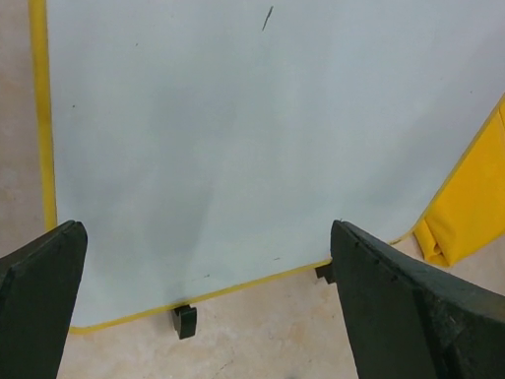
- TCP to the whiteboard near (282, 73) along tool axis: 100 mm
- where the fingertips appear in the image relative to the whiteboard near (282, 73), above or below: below
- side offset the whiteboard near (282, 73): right 38 mm
